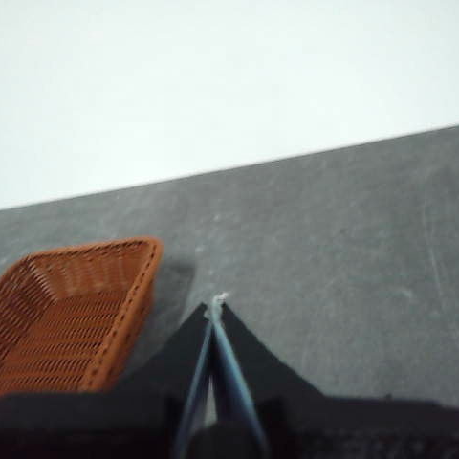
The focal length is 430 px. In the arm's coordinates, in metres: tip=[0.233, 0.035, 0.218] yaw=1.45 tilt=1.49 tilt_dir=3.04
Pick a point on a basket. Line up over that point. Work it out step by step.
Basket: at (49, 320)
Going straight down, the gripper lands: below the image
Offset right in the image ≈ -0.239 m
Offset up in the image ≈ 0.294 m
Image right, in the arm's axes = (cos(yaw), sin(yaw)) = (cos(1.45), sin(1.45)) = (0.121, 0.993)
Image up, in the arm's axes = (-sin(yaw), cos(yaw)) = (-0.993, 0.121)
Move = offset right · image right + offset up · image up = -0.239 · (0.121, 0.993) + 0.294 · (-0.993, 0.121) = (-0.321, -0.202) m
Target = tip + move = (0.233, 0.035) + (-0.321, -0.202) = (-0.088, -0.167) m
Length of the move = √((-0.321)² + (-0.202)²) = 0.379 m
Lined up before moving (within 0.02 m)? 0.379 ≥ 0.02, so no
